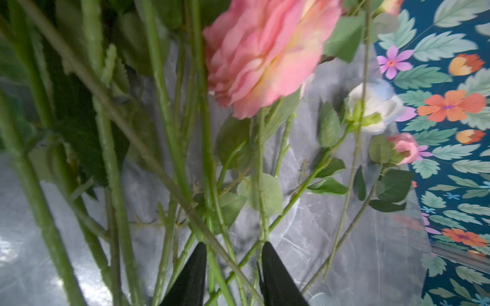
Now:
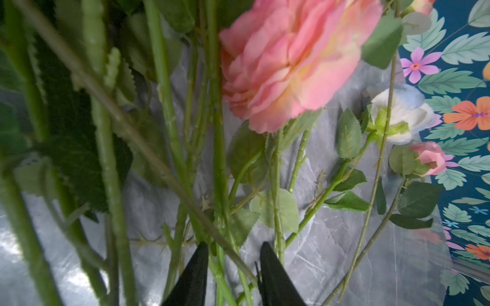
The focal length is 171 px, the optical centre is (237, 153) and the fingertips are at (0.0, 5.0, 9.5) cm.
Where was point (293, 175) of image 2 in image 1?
[277, 162]
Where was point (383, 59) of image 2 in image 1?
[349, 54]
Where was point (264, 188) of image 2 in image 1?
[249, 173]
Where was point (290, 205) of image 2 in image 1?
[274, 189]
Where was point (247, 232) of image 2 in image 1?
[235, 215]
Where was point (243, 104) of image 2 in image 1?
[226, 93]
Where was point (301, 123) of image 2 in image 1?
[280, 113]
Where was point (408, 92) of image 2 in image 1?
[380, 85]
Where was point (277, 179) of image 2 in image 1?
[260, 163]
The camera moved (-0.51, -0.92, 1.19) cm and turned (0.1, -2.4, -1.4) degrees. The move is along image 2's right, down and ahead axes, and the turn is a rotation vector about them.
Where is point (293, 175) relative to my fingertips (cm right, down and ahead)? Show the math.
In image 1: (277, 162)
Lens distortion: small, but non-square pixels can throw off triangulation
Depth by eye ≈ 16.4 cm
Right of the camera ≈ 5.4 cm
Down from the camera ≈ 1.9 cm
Offset = (right, down, depth) - fingertips = (5.4, 1.9, 16.4) - (0.0, 5.0, 9.5) = (5.4, -3.1, 6.9) cm
Between the fingers? no
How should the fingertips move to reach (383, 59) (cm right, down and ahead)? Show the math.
In image 1: (349, 54)
Lens distortion: small
With the camera's turn undone = (349, 54) rotated by (-0.1, 2.4, 1.4) degrees = (362, 54)
Disparity in x = 362 - 383 = -21 px
Pixels from centre = 362 - 237 = 125 px
Depth = (focal length * move right - pixels from centre * move ahead) / disparity = (171 * (-0.51) - 125 * 1.19) / (-21) = (-87.21 - 148.75) / (-21) = -235.96 / (-21) = 11.2 cm
Right of the camera ≈ 9.7 cm
Down from the camera ≈ -5.9 cm
Offset = (right, down, depth) - fingertips = (9.7, -5.9, 11.2) - (0.0, 5.0, 9.5) = (9.7, -10.9, 1.7) cm
Between the fingers? no
